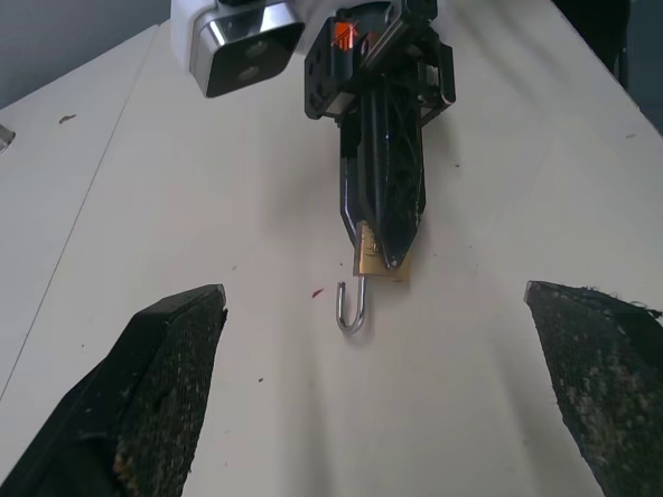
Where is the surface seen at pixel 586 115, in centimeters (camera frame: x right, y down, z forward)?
(12.5, -6.5, 21.3)

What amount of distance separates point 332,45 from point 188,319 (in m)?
0.13

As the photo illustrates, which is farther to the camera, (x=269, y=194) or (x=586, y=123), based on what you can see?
(x=269, y=194)

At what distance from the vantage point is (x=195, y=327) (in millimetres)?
84

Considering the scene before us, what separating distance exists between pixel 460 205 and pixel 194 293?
0.491ft

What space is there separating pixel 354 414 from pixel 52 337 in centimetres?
23.1

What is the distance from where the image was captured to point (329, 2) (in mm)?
174

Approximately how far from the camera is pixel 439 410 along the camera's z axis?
0.529ft

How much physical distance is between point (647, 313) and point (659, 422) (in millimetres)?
19

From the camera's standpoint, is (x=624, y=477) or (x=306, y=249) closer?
(x=624, y=477)

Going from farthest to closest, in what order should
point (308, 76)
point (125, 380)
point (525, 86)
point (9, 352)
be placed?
point (9, 352) → point (525, 86) → point (308, 76) → point (125, 380)

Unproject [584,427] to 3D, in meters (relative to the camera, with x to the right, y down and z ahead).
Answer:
(0.046, 0.032, 0.077)

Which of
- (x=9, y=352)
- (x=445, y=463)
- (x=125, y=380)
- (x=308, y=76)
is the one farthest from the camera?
(x=9, y=352)

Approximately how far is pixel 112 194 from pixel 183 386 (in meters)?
0.34

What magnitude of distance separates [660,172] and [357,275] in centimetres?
13.6

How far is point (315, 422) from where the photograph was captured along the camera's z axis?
0.18 meters

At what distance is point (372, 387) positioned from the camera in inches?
7.00

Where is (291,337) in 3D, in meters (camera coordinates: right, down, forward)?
(-0.019, 0.042, 0.209)

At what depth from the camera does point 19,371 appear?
0.29 m

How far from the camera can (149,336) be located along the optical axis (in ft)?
0.23

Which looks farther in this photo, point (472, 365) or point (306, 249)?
point (306, 249)

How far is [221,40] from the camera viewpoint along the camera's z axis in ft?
0.49

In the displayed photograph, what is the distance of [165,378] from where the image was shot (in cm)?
6.9
